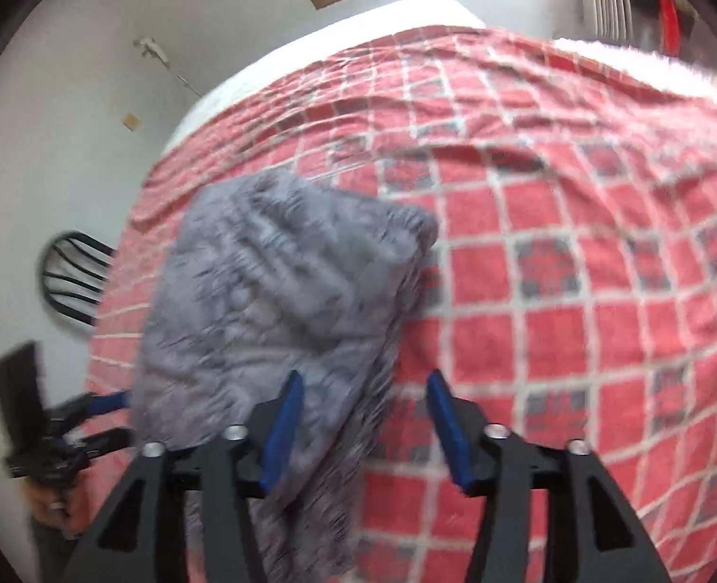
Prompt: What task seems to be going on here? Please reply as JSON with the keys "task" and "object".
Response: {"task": "handling or folding fabric", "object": "grey cloth"}

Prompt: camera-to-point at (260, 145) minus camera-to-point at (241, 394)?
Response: 246 mm.

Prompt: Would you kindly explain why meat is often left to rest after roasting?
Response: Resting lets the juices settle back through the meat, so less is lost when it is carved.

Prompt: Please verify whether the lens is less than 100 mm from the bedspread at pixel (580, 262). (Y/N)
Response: N.

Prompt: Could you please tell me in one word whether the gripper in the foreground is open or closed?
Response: Open

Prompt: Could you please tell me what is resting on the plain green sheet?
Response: The sheet is actually a red checked one with white lines, and a grey cloth is resting on it.

